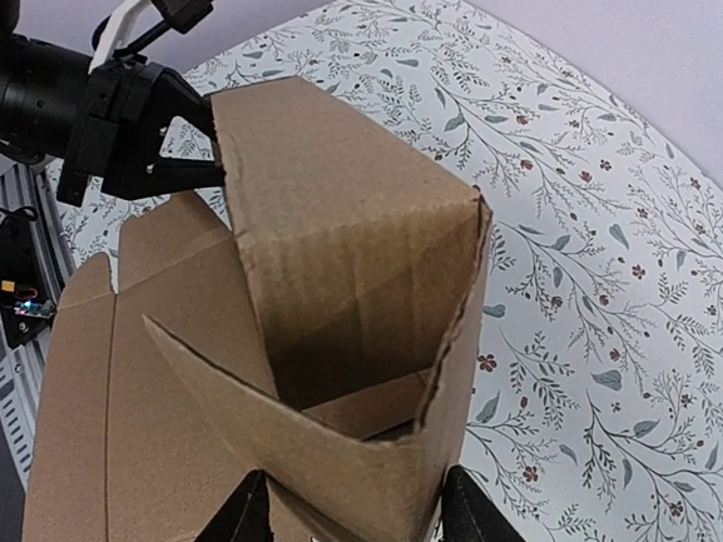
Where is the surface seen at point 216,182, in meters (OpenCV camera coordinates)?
(-0.081, -0.050, 0.227)

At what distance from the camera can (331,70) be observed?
1.744ft

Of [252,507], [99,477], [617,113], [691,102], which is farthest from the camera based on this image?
[617,113]

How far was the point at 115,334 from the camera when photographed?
0.208 m

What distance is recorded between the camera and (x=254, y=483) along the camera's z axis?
7.9 centimetres

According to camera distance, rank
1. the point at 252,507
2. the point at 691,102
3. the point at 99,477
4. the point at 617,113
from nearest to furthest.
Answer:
the point at 252,507
the point at 99,477
the point at 691,102
the point at 617,113

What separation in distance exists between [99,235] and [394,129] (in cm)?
36.5

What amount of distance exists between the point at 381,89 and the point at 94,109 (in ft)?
1.366

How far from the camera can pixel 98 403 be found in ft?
0.580

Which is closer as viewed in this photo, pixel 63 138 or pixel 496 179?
pixel 63 138

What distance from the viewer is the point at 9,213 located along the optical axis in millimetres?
430

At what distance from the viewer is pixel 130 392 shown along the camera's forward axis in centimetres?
18.1

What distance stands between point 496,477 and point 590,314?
0.177 m

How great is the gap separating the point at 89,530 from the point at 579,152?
55.9cm

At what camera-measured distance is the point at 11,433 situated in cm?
32.3

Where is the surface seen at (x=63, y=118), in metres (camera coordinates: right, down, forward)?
(-0.143, -0.074, 0.162)

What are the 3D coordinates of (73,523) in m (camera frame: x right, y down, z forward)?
(-0.121, 0.108, 0.130)

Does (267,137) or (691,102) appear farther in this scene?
(691,102)

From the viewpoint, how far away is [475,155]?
17.96 inches

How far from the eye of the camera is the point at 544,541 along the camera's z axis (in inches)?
11.14

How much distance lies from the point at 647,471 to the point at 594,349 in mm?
129

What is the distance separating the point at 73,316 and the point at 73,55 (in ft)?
0.504

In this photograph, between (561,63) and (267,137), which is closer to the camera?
(267,137)
